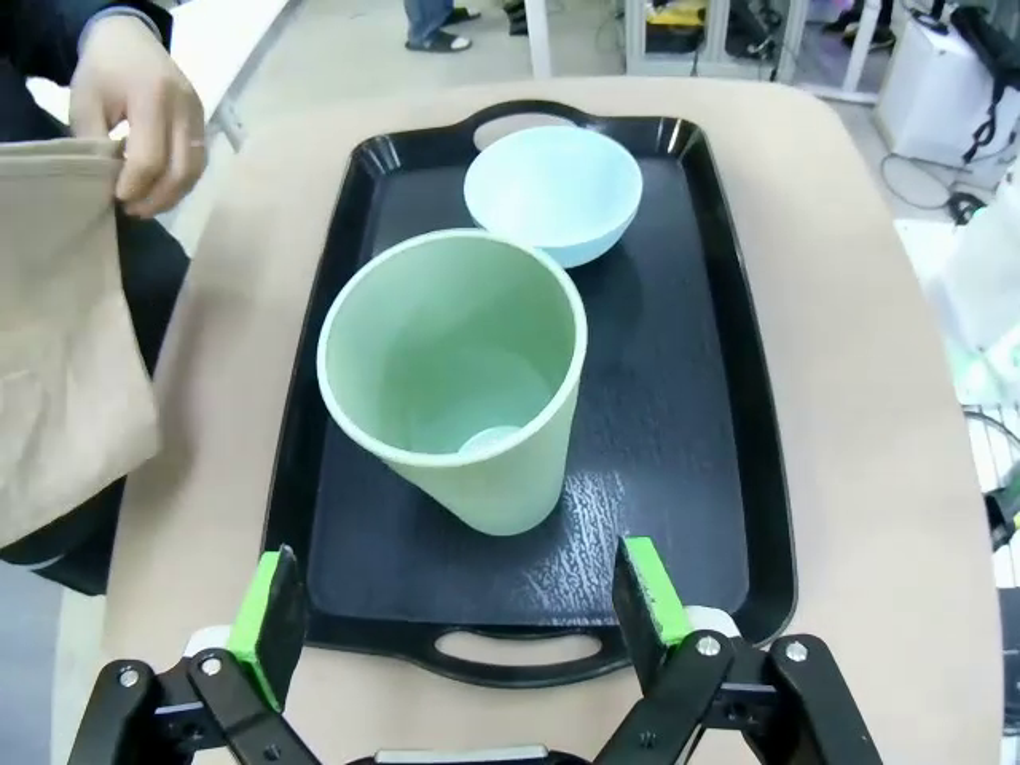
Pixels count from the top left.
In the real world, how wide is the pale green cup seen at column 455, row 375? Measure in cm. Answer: 8.5 centimeters
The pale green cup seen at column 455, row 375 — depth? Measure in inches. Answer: 10.8 inches
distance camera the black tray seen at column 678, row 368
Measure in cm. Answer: 34.6 centimeters
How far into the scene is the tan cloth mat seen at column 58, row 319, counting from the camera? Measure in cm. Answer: 25.3 centimeters
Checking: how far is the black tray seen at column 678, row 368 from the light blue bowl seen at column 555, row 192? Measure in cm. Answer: 14.5 centimeters
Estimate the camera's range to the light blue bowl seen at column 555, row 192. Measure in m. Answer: 0.377 meters
